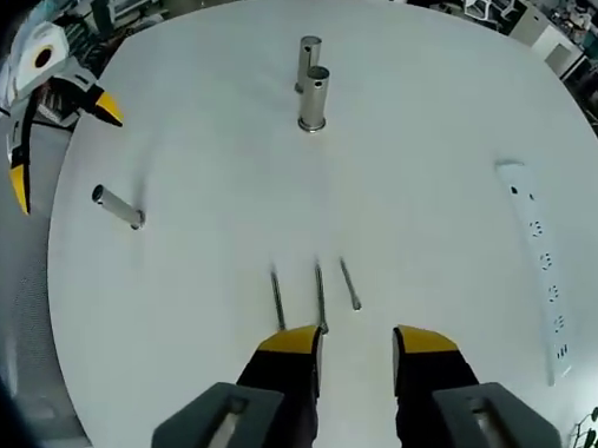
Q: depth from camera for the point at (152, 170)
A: The point at (152, 170) sits 217 mm from the camera.
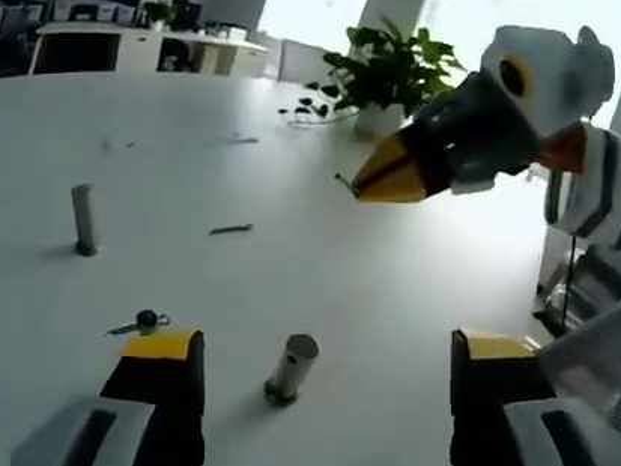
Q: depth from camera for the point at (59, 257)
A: The point at (59, 257) sits 231 mm from the camera.
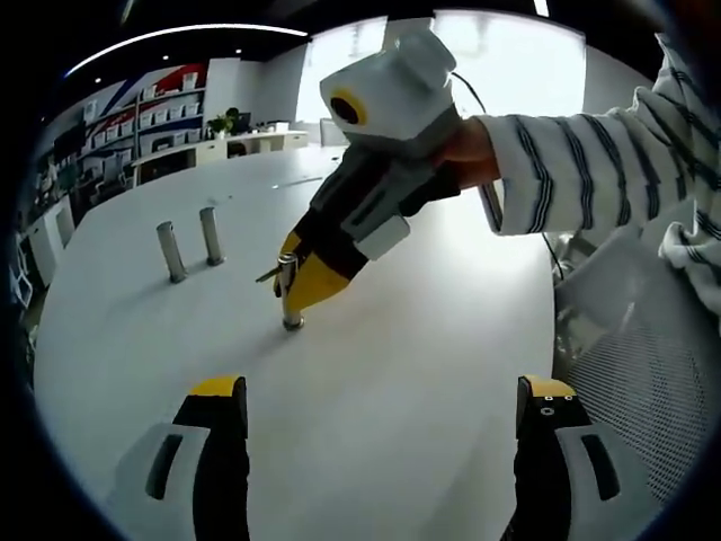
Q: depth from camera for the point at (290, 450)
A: The point at (290, 450) sits 107 mm from the camera.
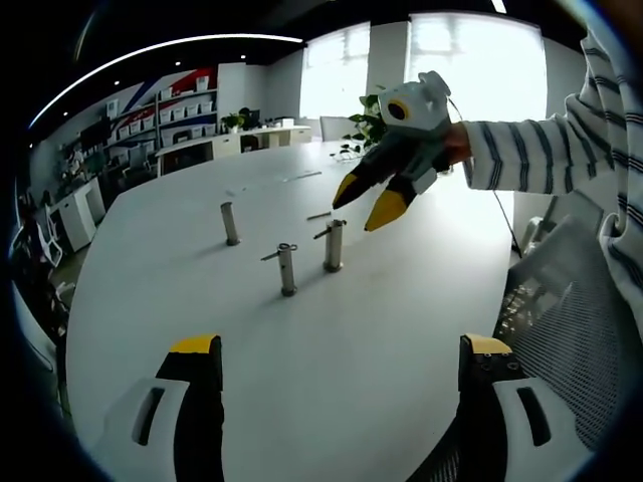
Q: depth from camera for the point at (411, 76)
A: The point at (411, 76) sits 1956 mm from the camera.
